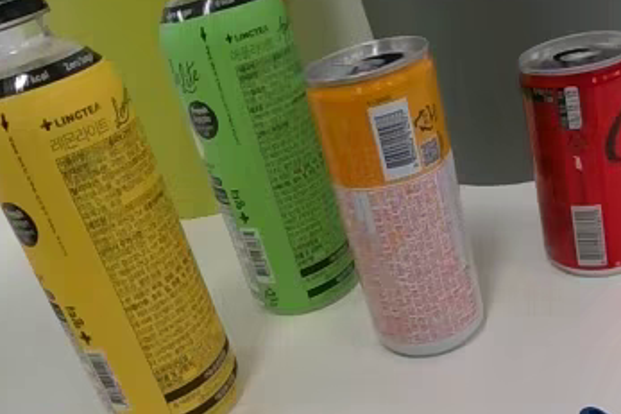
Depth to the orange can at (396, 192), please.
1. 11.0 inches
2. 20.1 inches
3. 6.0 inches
1.
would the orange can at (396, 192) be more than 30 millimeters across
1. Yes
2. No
1.
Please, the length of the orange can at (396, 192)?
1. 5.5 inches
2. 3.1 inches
1.
